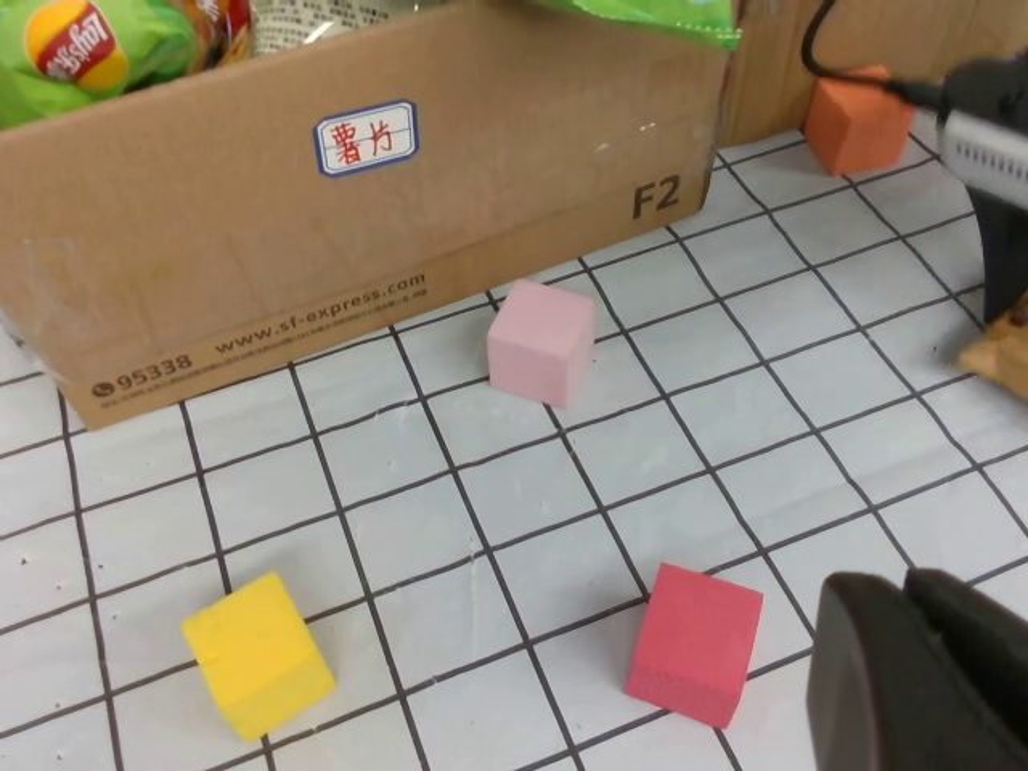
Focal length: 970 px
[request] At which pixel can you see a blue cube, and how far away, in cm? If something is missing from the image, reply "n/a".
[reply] n/a
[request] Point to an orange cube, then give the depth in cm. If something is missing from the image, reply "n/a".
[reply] x=855, y=122, 47.4 cm
